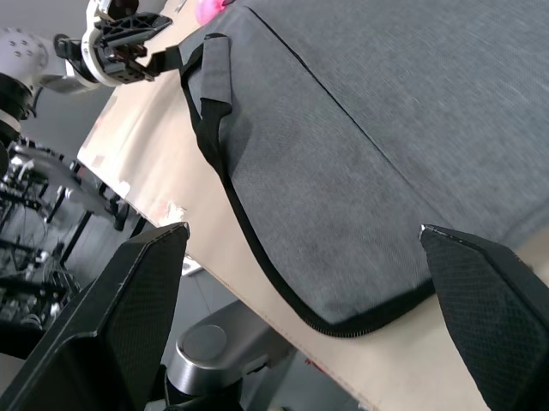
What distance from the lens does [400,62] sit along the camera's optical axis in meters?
0.182

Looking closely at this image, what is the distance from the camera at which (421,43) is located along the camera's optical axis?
0.177 meters

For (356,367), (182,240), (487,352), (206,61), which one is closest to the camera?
(487,352)

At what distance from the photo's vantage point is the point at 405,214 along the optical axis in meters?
0.153

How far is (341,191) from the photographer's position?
0.588 ft

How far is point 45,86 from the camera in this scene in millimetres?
433

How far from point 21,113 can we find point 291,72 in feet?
1.147

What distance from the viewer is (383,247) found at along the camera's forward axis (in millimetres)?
157

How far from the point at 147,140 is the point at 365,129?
1.094 feet

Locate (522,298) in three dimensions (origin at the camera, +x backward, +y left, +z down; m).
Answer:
(-0.062, -0.047, 0.018)

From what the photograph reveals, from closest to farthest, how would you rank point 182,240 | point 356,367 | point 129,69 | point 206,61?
point 182,240 < point 356,367 < point 206,61 < point 129,69

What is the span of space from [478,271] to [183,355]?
408mm

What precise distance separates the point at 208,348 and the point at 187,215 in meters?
0.214

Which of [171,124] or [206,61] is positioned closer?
[206,61]

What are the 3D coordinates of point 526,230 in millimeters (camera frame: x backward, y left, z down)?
(-123, -94, 10)

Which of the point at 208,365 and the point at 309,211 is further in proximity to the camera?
the point at 208,365

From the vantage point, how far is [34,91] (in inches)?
16.24

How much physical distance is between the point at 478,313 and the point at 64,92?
520mm

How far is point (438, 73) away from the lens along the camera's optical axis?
16.4 centimetres

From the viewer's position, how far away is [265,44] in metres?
0.258

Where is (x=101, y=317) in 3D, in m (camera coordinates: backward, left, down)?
(-0.058, 0.030, 0.020)

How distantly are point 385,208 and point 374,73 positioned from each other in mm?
82
